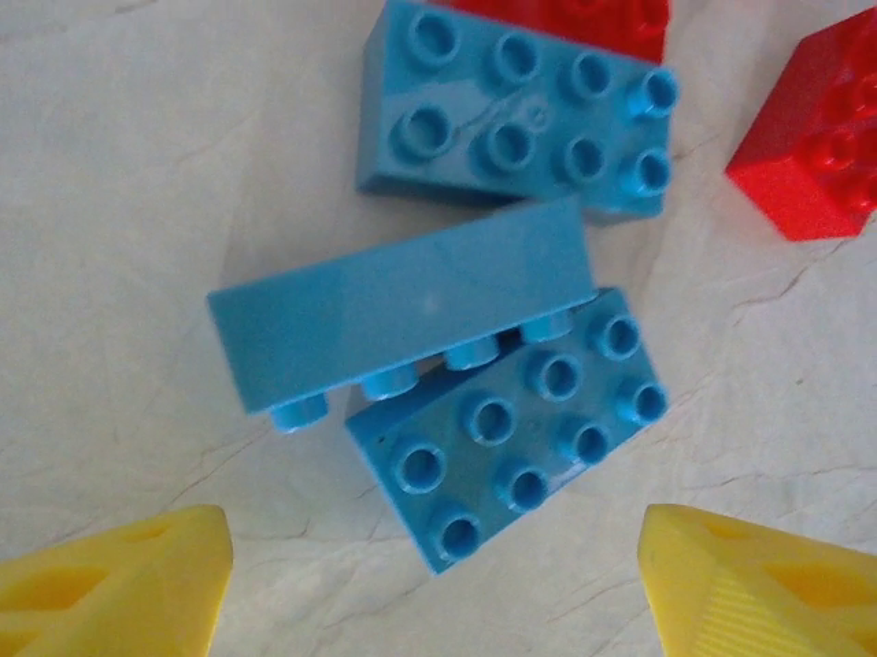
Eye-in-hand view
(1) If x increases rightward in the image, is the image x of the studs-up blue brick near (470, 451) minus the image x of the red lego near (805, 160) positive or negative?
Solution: negative
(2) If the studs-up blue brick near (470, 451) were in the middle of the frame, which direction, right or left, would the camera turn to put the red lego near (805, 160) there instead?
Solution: right
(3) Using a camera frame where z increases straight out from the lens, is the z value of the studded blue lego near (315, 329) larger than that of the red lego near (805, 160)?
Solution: no
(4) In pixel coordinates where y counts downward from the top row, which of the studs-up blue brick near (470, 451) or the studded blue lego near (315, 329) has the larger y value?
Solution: the studs-up blue brick
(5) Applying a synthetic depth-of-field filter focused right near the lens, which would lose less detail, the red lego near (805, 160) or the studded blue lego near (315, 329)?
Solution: the studded blue lego
